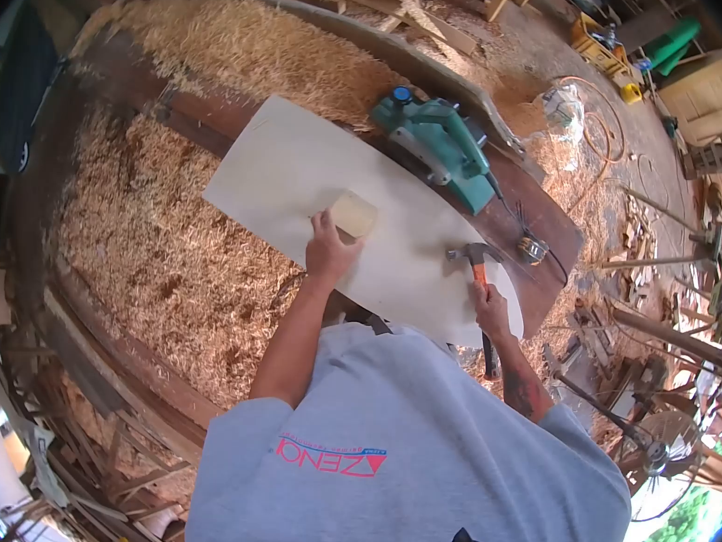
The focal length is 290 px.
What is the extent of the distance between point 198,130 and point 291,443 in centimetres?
72.2

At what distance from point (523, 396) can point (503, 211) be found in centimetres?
41.9

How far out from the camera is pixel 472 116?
551 mm

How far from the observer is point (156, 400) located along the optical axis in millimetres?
1264

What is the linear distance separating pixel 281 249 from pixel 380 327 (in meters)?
0.275

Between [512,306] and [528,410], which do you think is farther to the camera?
[512,306]

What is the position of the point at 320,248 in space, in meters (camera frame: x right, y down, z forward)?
(-0.075, -0.042, 0.526)

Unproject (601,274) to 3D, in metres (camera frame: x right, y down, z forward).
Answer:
(1.495, 0.011, 1.317)

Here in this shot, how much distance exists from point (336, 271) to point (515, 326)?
0.462m

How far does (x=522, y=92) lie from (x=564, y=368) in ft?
5.493

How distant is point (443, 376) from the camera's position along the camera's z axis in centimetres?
32.3

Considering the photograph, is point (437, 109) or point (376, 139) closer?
point (437, 109)

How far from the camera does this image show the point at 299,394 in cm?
37.2

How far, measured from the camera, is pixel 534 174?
0.616 m

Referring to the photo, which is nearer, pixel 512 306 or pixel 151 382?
pixel 512 306

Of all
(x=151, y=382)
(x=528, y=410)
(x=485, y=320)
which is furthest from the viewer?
(x=151, y=382)

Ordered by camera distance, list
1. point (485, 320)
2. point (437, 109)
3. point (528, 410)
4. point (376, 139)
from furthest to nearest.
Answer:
point (376, 139) → point (485, 320) → point (437, 109) → point (528, 410)

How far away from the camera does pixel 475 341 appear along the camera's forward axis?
24.27 inches

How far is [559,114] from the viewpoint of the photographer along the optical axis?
1101mm

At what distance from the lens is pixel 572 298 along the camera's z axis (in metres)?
1.344

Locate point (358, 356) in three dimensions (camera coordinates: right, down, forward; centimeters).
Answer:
(-0.3, 13.0, 42.7)

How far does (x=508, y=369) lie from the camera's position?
0.466 meters

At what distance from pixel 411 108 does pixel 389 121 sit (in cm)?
5.7
